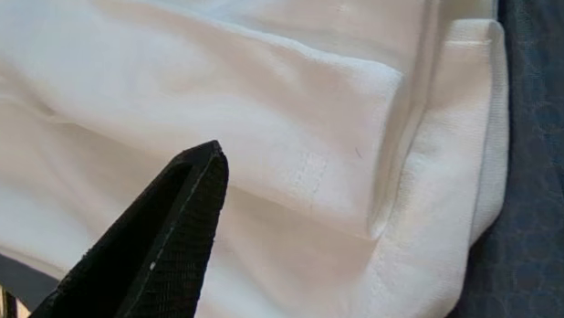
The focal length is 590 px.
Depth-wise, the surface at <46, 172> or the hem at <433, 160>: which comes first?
hem at <433, 160>
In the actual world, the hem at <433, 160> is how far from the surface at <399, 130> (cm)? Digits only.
1.3
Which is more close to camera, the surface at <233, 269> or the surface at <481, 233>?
surface at <481, 233>
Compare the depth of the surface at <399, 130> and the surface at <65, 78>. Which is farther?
surface at <65, 78>
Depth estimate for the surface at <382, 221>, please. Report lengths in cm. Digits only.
16.6
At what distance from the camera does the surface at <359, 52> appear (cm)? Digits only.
16.4
